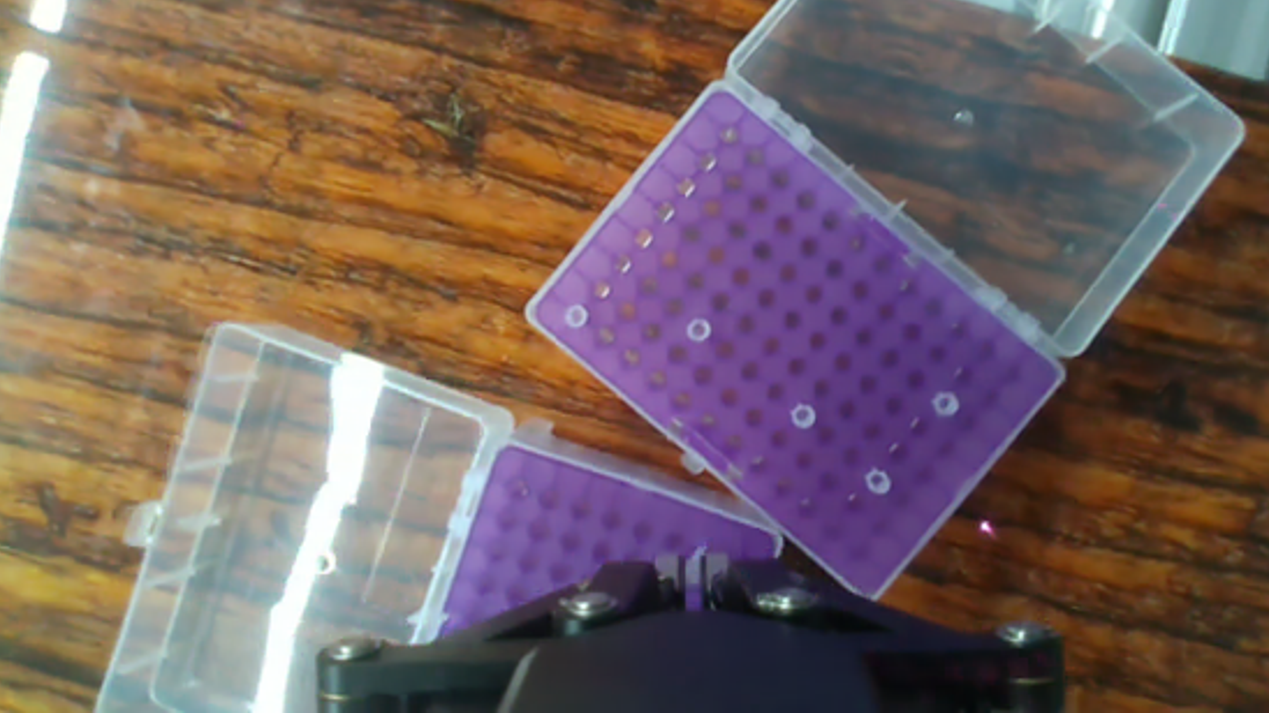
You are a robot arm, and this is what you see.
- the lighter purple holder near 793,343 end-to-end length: 12.1 centimeters.
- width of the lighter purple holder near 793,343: 7.9 centimeters.
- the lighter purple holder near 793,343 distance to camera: 27.8 centimeters.
